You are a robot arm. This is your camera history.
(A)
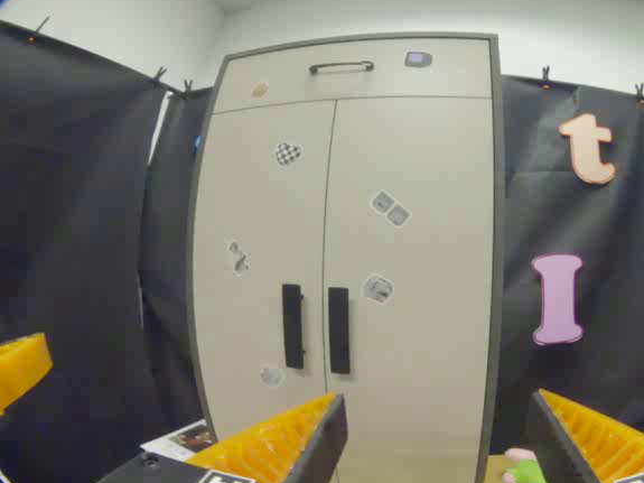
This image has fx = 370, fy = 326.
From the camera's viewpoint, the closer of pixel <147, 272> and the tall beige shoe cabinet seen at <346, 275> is the tall beige shoe cabinet seen at <346, 275>.
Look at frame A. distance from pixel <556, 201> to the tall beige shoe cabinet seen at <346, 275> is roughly 81.2 cm
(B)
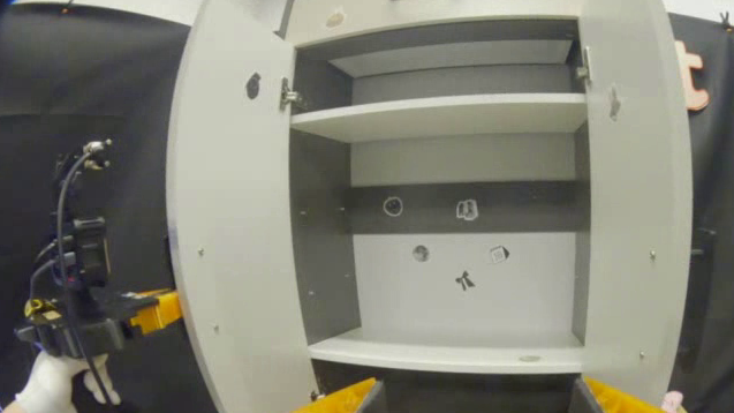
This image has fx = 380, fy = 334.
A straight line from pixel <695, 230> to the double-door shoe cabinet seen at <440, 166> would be 81.3 cm long.
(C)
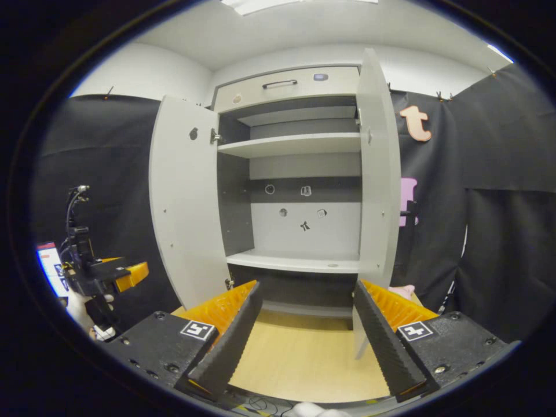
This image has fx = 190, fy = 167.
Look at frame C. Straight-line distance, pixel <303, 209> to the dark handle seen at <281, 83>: 60.6 cm.
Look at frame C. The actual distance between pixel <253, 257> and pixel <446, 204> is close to 117.0 cm.
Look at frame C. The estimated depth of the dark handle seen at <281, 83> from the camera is 48.9 cm.
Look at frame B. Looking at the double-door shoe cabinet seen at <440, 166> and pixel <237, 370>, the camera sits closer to pixel <237, 370>.
